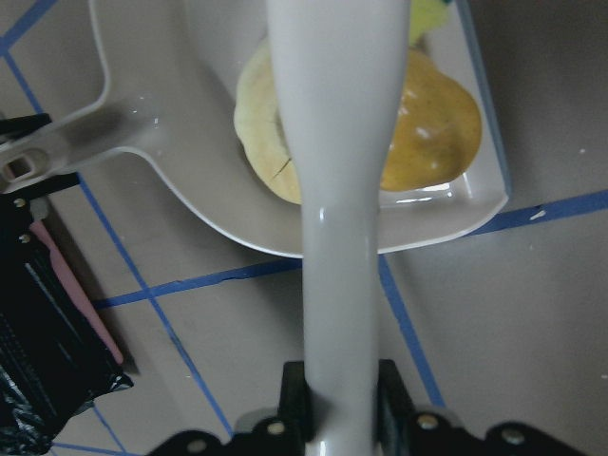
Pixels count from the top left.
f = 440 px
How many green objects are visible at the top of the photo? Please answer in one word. One
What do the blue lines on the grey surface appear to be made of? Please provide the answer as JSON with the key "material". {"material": "adhesive tape"}
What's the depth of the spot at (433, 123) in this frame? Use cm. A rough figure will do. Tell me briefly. Roughly 19 centimetres.
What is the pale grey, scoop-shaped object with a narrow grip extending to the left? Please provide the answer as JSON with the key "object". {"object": "dustpan"}
